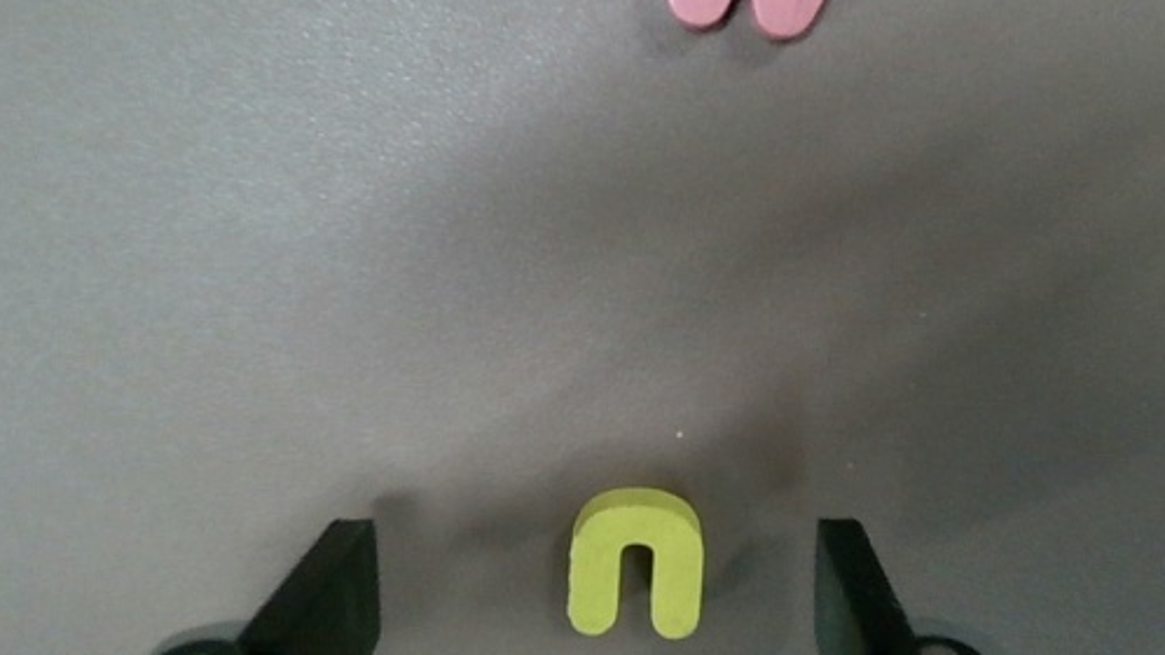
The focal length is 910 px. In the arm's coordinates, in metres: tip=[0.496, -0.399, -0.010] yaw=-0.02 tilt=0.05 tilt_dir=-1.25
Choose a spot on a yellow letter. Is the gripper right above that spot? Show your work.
Yellow letter: pixel (632, 515)
Where the gripper would land: (596, 551)
Error right in the image ≈ 0.007 m
Error up in the image ≈ 0.011 m
Image right, in the arm's axes = (cos(yaw), sin(yaw)) = (cos(-0.02), sin(-0.02)) = (1.000, -0.020)
Image up, in the arm's axes = (-sin(yaw), cos(yaw)) = (0.020, 1.000)
Move = error right × image right + error up × image up = 0.007 × (1.000, -0.020) + 0.011 × (0.020, 1.000) = (0.007, 0.011) m
Goal = tip + move = (0.496, -0.399) + (0.007, 0.011) = (0.503, -0.388) m
Distance to move = √(0.007² + 0.011²) = 0.013 m
Lined up (within 0.02 m)? 0.013 < 0.02, so yes
